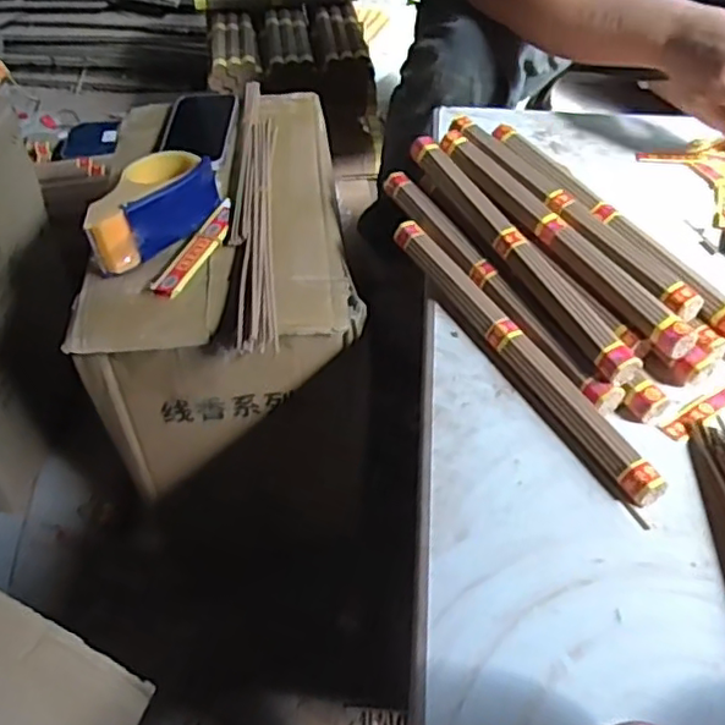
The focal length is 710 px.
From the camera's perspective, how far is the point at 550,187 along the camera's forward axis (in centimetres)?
66.1

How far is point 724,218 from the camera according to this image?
692 millimetres

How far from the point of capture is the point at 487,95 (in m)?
0.87

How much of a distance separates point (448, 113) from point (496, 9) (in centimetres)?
14.5

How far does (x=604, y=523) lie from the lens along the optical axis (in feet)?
1.57

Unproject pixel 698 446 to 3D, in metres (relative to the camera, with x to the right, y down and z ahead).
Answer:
(0.240, 0.061, 0.518)

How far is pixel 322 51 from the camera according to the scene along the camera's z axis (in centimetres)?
123.6

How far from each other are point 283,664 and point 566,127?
704 mm

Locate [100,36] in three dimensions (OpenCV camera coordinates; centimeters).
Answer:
(-59.1, -73.6, 157.7)

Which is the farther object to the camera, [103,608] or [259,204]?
[103,608]

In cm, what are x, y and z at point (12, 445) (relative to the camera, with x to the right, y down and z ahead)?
(-46.2, 11.0, 91.2)

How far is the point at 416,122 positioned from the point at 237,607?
0.64 metres

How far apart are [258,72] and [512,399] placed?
90.8 cm

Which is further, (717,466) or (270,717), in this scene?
(270,717)

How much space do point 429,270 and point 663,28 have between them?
34.9 centimetres

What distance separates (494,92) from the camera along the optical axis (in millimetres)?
879

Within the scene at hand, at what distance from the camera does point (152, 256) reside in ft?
2.25

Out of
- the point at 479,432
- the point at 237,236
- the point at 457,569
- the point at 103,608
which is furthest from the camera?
the point at 103,608

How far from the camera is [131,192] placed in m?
0.69

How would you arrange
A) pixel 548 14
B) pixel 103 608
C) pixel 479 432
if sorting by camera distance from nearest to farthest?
pixel 479 432, pixel 548 14, pixel 103 608

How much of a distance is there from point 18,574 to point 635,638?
77.7 cm

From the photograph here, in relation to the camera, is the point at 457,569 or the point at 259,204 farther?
the point at 259,204

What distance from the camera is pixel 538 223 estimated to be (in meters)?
0.62
